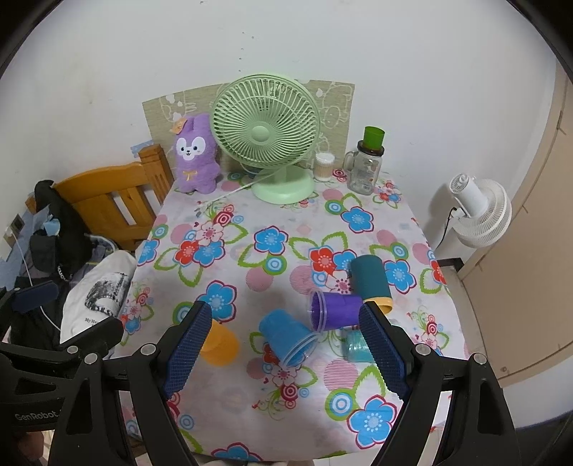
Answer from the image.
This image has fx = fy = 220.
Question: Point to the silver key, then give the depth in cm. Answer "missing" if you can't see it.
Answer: missing

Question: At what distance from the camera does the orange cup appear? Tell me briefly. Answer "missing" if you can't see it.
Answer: The distance between the lens and the orange cup is 27.3 centimeters.

